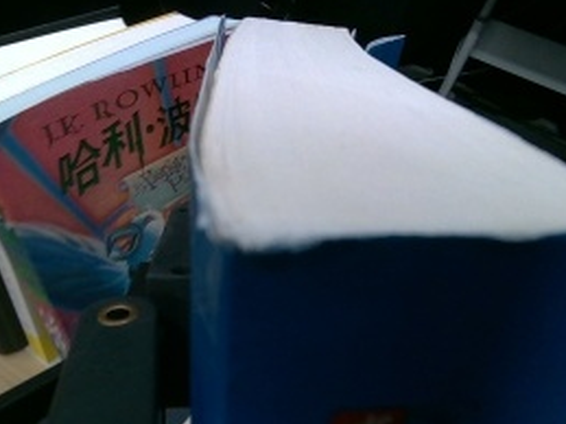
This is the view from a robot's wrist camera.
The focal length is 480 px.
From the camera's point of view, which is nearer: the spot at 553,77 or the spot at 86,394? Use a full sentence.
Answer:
Weighing the spot at 553,77 against the spot at 86,394 for camera distance, the nearer is the spot at 86,394.
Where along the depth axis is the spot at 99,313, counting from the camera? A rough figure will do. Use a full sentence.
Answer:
Seen from the camera, the spot at 99,313 lies at a depth of 8 cm.
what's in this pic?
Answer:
A close-up of a thick dark blue book with its page edges facing up, with a Harry Potter book with Chinese text on the cover and other books behind it on the left.
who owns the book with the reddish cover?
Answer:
Can't tell from the photo.
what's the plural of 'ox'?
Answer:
oxen
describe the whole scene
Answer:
A thick blue book fills the right and centre, very close to the camera, with its white page edges on top. On the left there's a colourful J.K. Rowling book with Chinese characters on its cover, next to other books, and a dark part with a brass-coloured ringed hole sits in front. The background is mostly dark, with a pale grey bar at the top right.
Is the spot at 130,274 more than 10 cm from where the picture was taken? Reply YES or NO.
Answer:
YES
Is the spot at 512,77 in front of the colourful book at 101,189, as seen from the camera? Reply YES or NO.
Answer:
NO
